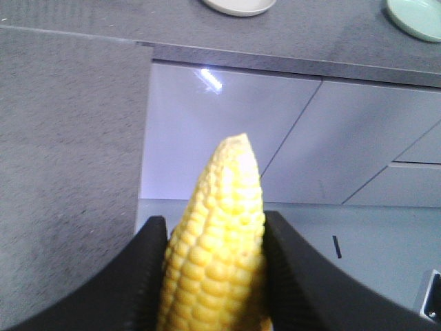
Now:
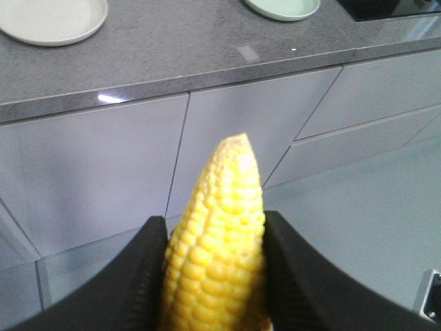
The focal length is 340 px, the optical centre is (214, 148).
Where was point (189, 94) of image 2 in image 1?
[322, 80]
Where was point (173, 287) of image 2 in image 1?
moved
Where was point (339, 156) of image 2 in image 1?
[429, 196]
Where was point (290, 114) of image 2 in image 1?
[401, 130]
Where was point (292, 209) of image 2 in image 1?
[365, 235]
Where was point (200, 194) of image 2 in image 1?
moved
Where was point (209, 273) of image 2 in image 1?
moved
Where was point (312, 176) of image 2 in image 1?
[393, 211]
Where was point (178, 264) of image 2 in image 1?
moved
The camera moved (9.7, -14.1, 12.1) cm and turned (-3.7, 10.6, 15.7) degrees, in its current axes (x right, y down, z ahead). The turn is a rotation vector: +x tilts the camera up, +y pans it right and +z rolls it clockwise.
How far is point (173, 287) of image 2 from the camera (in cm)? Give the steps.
Same point in image 1: it moved, so can't triangulate
Depth by eye ≈ 10.2 cm
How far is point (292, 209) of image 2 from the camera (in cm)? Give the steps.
Same point in image 1: (365, 235)
Lens distortion: small
With the camera's turn undone = (365, 235) rotated by (3.7, -10.6, -15.7) degrees = (307, 175)
Shift in y = 175 − 209 = -34 px
Pixels from centre = 175 − 148 = 27 px
Depth = (focal length × move down − pixels from centre × move ahead) ÷ shift = (340 × (-14.1) − 27 × 12.1) ÷ (-34) = (-4794 − 326.7) ÷ (-34) = -5120.7 ÷ (-34) = 150.6 cm
